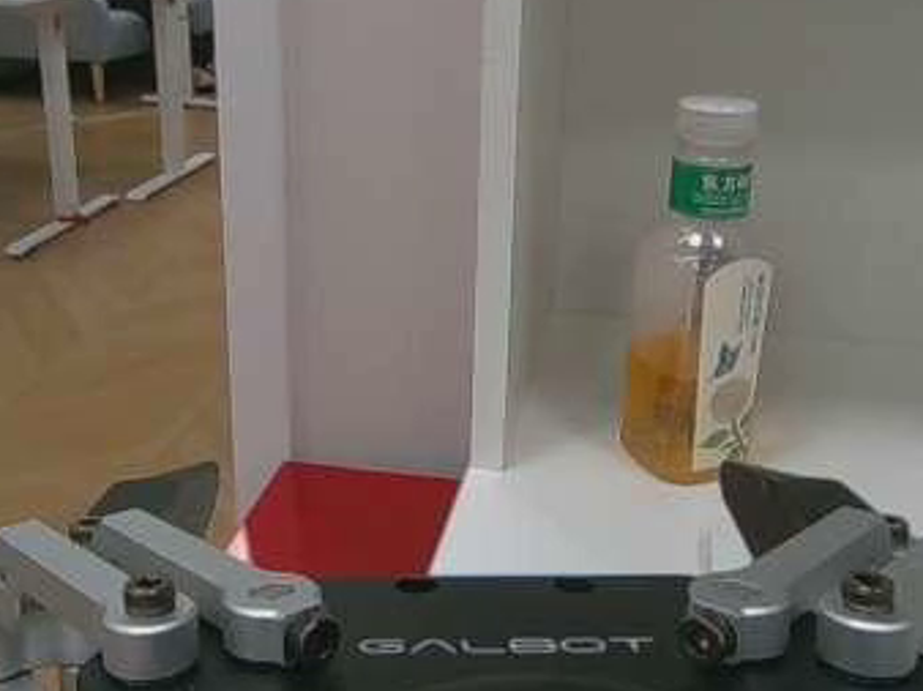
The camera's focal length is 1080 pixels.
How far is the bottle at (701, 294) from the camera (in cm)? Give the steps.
Actual size ~ 20.4 cm
Edges: (683, 483), (720, 97)
Size in pixels = sqrt((720 - 683)**2 + (483 - 97)**2) = 388 px
Distance from the camera = focal length * actual size / size in pixels = 1080 * 20.4 / 388 = 56.8 cm
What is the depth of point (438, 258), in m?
0.82
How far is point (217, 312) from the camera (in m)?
2.69
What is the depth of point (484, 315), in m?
0.56
